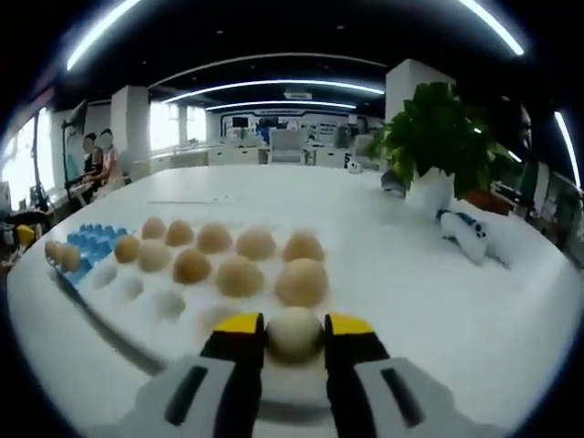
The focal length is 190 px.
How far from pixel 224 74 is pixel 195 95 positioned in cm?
195.4

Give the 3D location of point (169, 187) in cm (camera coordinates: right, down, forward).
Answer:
(-45.4, -13.9, 57.7)

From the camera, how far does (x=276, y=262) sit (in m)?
0.179

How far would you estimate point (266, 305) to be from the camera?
0.134 m

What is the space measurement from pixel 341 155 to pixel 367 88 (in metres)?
3.396

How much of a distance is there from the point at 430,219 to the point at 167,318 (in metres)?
0.514

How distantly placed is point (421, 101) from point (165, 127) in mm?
6438

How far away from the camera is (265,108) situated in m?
5.706

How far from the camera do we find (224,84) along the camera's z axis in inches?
152.56

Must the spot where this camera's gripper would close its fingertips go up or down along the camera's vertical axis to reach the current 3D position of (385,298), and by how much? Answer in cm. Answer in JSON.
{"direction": "down", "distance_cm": 2.2}

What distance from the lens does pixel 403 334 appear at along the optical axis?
133mm

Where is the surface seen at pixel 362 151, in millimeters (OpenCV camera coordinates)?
(929, -1023, 2364)

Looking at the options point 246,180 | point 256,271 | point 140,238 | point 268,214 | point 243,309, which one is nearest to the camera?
point 243,309

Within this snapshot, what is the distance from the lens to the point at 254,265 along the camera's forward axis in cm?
15.4

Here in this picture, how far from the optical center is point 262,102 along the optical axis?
5.493 metres

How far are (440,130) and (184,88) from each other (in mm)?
5919

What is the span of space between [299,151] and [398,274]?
240.8 centimetres

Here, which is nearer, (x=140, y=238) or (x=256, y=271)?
(x=256, y=271)

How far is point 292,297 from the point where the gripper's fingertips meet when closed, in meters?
0.015

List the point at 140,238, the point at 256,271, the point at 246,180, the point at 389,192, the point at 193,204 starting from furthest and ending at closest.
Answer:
1. the point at 246,180
2. the point at 389,192
3. the point at 193,204
4. the point at 140,238
5. the point at 256,271

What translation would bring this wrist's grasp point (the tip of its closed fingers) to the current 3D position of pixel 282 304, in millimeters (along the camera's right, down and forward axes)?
(-21, 3, 7)

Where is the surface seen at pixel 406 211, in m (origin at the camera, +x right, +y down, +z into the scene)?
(0.281, -0.037, 0.423)

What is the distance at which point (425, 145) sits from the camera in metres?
0.302

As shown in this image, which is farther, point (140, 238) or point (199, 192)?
point (199, 192)

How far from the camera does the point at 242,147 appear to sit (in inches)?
96.44

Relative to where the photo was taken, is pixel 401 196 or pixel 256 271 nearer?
pixel 256 271

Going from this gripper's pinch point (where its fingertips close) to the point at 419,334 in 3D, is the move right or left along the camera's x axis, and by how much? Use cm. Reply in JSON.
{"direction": "right", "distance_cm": 10.5}
